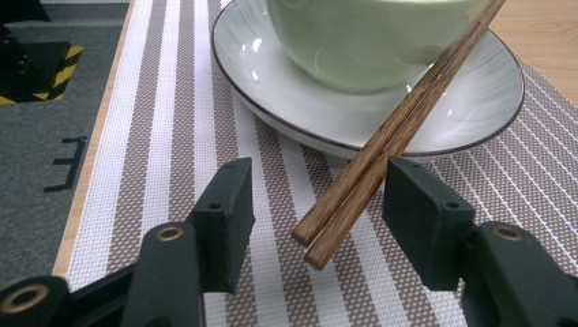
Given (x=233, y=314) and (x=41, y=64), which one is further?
(x=41, y=64)

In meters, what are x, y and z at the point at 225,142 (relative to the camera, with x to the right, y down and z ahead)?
(-0.035, -0.011, 0.160)

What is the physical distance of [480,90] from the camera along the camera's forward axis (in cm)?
17.9

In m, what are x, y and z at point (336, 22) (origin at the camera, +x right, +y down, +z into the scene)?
(0.020, -0.060, 0.125)

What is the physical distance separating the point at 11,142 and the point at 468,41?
1.195m

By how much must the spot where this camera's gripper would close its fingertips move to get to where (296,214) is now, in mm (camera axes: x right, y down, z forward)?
(-6, 16, 23)

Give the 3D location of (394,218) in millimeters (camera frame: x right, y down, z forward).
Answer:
(31, 16, 88)

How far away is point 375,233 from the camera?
5.29 inches

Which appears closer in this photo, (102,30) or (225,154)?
(225,154)

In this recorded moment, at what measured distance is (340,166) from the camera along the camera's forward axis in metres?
0.156

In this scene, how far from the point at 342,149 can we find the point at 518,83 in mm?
115

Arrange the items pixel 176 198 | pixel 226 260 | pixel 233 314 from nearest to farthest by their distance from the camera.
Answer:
pixel 226 260 → pixel 233 314 → pixel 176 198

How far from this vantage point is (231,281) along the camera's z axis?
70 millimetres

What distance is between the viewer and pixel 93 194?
135 mm

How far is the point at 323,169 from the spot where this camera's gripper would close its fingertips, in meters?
0.042

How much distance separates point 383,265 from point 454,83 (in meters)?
0.135

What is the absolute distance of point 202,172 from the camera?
0.482 ft

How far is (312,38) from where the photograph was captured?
14.0 cm

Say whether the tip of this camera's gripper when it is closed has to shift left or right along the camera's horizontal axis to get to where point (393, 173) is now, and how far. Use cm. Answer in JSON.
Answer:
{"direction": "right", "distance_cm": 2.2}

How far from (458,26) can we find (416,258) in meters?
0.111

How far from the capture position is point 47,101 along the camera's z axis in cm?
100.7

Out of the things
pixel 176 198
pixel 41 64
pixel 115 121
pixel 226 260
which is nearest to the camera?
pixel 226 260

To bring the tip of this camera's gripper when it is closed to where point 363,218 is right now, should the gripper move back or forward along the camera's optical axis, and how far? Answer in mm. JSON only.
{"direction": "forward", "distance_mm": 25}

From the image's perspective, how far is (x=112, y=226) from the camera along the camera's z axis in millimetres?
126

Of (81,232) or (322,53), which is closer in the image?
(81,232)

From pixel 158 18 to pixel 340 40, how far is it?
0.172m

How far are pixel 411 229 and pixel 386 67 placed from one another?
0.311 feet
